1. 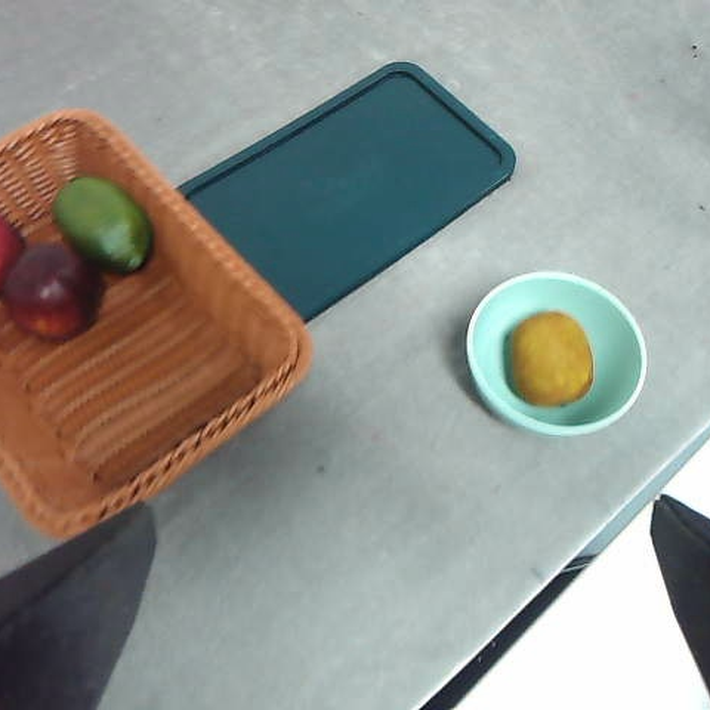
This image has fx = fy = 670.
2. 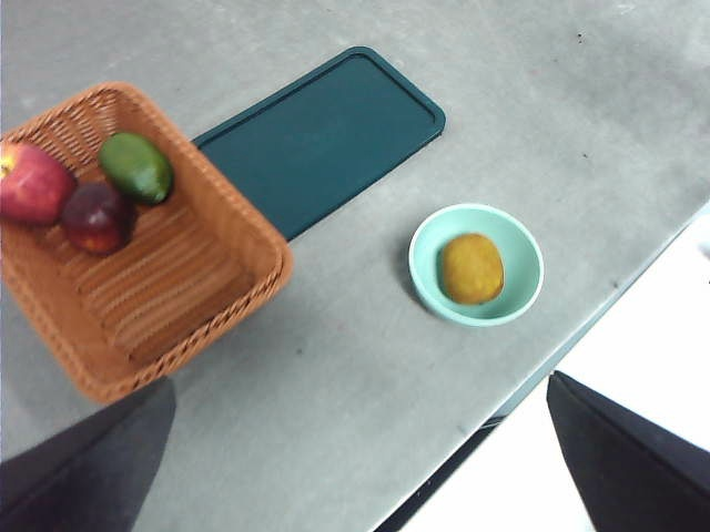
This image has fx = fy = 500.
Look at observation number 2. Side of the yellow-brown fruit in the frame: right.
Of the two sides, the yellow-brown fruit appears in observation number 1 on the right.
